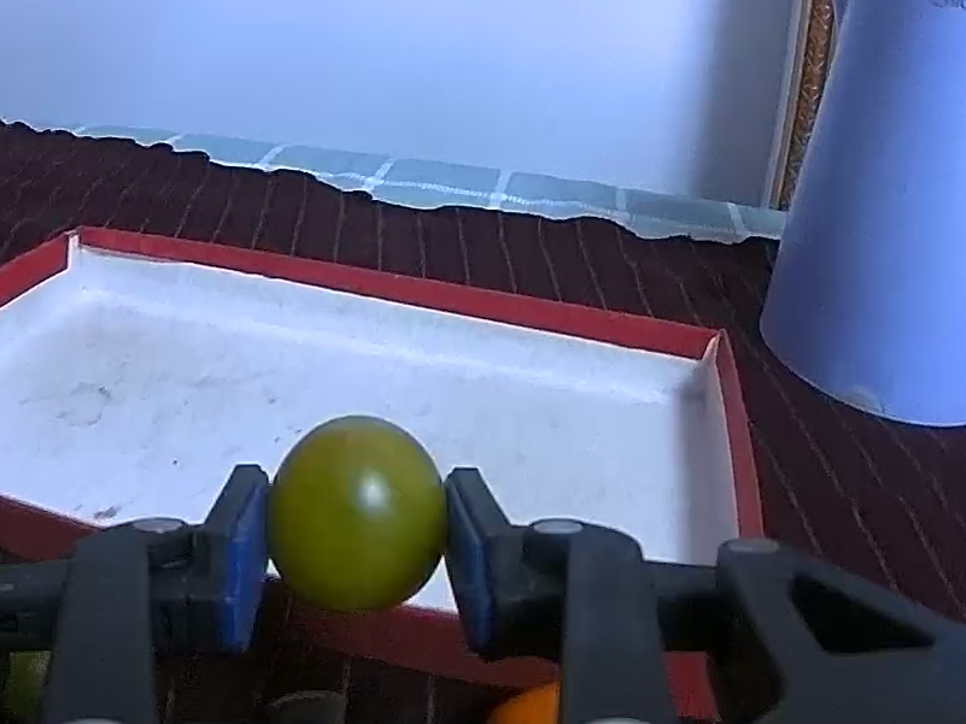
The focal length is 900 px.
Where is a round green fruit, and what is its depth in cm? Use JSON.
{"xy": [358, 512], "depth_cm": 12.4}
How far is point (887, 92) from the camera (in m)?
0.36
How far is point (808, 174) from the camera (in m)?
0.42
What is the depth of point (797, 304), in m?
0.42
